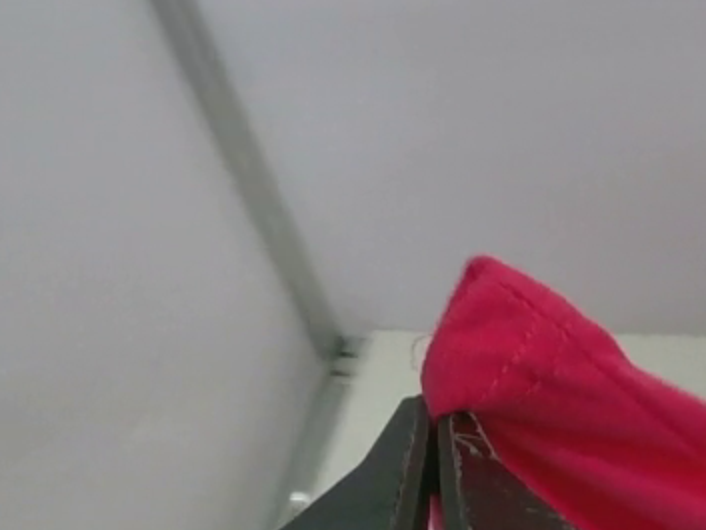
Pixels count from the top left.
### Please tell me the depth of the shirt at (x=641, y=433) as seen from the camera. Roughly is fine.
150 mm or so.

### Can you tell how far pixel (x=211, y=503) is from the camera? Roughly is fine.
About 768 mm.

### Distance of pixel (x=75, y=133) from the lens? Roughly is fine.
It's about 627 mm away.

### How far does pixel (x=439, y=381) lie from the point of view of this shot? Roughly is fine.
I'd say 142 mm.

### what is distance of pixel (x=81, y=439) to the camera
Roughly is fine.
Maybe 621 mm.

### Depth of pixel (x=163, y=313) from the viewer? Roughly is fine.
Depth: 715 mm.

